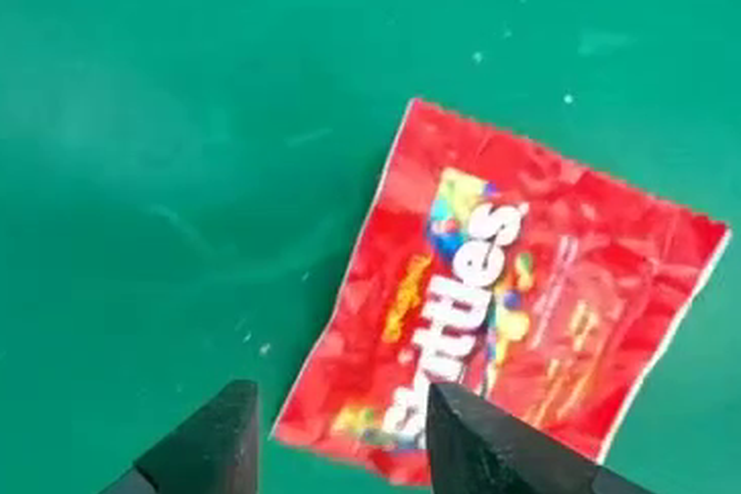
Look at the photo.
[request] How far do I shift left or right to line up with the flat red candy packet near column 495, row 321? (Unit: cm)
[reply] 3.4 centimetres right
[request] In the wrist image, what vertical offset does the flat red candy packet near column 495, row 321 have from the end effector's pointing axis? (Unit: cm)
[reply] 0.1 centimetres up
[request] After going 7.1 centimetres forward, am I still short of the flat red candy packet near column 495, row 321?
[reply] No
